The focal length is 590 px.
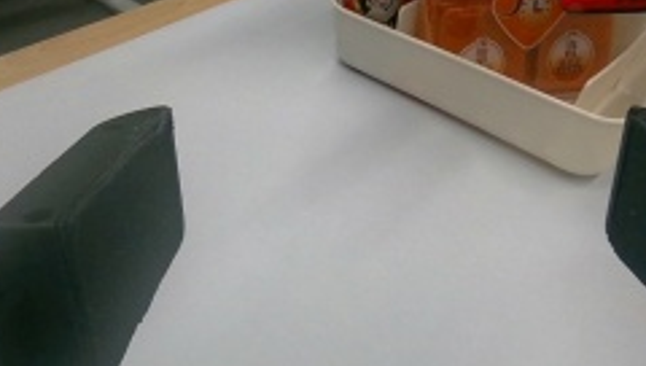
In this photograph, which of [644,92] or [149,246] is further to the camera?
[644,92]

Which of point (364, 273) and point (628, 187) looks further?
point (364, 273)

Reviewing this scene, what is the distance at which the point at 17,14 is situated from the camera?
176.7 cm

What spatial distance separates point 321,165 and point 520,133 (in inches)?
4.95

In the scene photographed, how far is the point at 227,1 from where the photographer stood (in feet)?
1.687

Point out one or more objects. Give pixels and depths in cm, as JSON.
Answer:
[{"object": "tray", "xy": [488, 98], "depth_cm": 35.8}]

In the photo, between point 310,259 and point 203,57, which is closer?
point 310,259

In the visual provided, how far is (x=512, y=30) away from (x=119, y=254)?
347mm

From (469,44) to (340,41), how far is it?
3.77 inches

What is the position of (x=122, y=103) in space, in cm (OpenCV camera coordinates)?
(-13.3, -5.3, 39.6)

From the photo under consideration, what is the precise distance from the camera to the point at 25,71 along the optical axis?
17.22 inches

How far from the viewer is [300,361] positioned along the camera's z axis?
26.1cm

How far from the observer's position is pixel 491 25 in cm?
37.0

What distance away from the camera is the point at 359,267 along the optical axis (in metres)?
0.301

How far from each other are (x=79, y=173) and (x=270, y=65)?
1.212ft

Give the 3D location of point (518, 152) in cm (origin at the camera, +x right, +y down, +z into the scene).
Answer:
(12.8, -2.0, 37.7)

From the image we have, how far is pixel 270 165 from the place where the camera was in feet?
1.170

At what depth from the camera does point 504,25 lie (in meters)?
0.372
